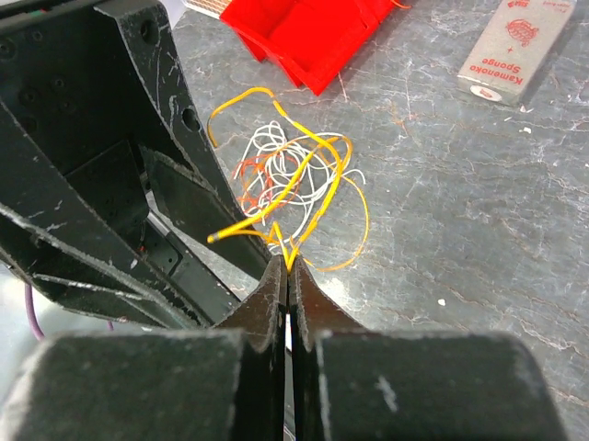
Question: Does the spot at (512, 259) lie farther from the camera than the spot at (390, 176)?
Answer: No

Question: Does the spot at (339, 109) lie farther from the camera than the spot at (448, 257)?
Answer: Yes

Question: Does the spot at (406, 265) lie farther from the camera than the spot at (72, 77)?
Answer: Yes

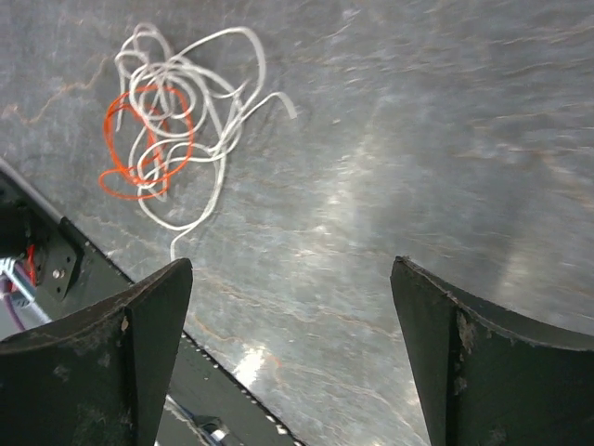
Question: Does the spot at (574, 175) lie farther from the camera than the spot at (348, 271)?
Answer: No

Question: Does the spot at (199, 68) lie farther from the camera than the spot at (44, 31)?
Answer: No

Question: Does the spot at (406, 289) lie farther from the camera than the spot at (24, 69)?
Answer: No

